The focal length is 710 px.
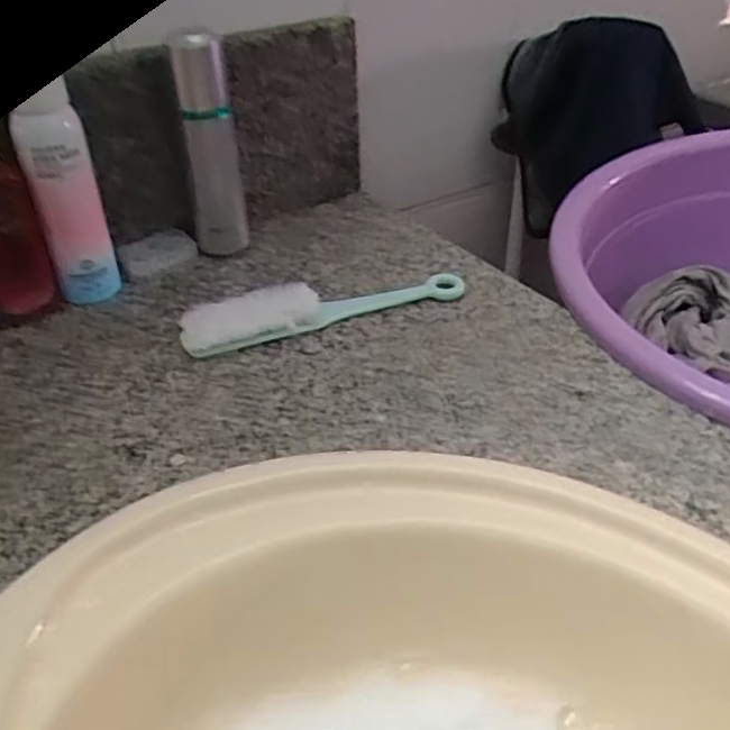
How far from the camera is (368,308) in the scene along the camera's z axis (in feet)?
1.72

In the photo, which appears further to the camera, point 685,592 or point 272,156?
point 272,156

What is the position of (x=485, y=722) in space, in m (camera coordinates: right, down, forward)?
(0.061, 0.181, 0.361)

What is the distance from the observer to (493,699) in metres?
0.37

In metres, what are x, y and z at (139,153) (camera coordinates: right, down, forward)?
(-0.173, -0.162, 0.547)

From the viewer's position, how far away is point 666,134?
709 millimetres

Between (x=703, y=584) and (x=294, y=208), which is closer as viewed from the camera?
(x=703, y=584)

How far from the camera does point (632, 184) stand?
65.7 cm

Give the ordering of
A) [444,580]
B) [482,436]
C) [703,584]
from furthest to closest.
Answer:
[482,436] → [444,580] → [703,584]

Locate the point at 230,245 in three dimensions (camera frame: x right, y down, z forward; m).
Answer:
(-0.109, -0.097, 0.579)

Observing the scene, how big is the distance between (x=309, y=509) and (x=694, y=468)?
21.4 cm

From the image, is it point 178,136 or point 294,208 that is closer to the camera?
point 178,136

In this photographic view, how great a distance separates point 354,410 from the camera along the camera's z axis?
43.9 cm

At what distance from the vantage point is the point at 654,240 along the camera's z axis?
690mm

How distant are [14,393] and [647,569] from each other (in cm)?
38.7

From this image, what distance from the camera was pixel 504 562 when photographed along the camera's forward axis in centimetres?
35.9

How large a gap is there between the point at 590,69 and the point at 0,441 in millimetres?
593

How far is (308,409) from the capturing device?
17.35 inches

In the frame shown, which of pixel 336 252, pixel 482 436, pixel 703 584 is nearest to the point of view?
pixel 703 584

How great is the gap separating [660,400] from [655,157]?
32.3 cm

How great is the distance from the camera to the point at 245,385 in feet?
1.51

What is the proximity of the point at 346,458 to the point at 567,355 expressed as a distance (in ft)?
0.59

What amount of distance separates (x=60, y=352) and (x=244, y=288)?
5.55 inches
